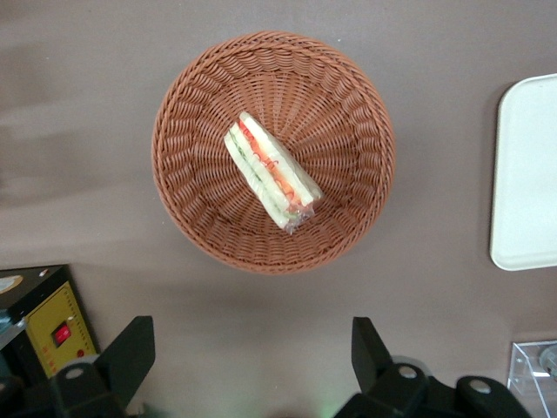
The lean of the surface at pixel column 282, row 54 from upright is 23 degrees.
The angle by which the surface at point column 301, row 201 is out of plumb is 66 degrees.
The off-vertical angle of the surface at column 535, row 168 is 90 degrees.
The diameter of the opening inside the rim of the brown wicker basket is 27.2 cm.
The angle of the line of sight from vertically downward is 20 degrees.
